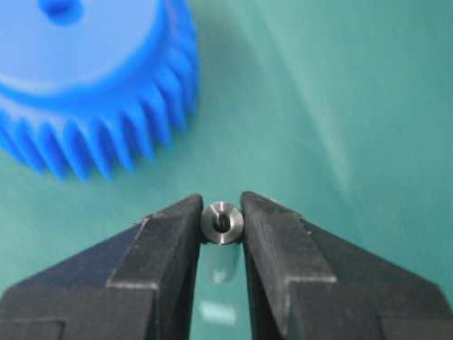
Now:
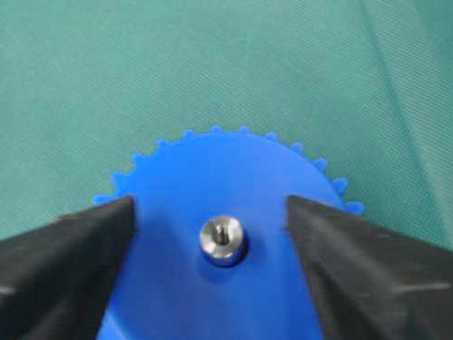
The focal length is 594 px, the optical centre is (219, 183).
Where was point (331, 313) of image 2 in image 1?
on the gripper
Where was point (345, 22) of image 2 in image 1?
out of view
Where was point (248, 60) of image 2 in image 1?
out of view
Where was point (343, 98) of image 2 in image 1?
out of view
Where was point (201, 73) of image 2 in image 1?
out of view
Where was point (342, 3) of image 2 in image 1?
out of view
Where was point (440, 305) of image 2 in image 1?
on the gripper
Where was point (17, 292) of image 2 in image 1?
on the gripper
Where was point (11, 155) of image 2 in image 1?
out of view
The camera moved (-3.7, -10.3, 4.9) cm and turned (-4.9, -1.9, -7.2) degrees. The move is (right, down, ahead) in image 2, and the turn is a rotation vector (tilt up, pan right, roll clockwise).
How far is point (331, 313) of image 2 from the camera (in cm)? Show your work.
In image 1: it moves with the camera, so can't triangulate
Depth ≈ 13.2 cm
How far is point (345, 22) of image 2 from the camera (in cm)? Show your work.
In image 1: out of view, so can't triangulate
Depth ≈ 22.5 cm
